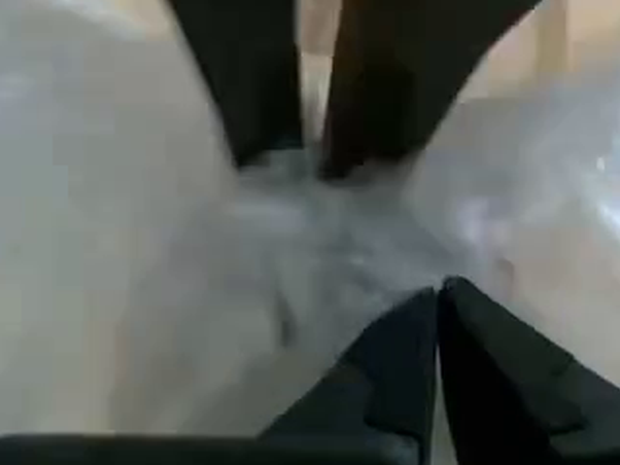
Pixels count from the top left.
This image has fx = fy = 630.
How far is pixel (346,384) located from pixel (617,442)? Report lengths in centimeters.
It's about 3 cm.
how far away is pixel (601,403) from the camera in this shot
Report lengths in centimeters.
Close to 6 cm.
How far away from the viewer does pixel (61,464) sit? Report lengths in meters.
Pixel (61,464) sits about 0.04 m away.
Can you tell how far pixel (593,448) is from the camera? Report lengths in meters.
The depth is 0.05 m.
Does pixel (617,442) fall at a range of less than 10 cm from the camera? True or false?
True
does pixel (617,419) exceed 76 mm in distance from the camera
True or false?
False
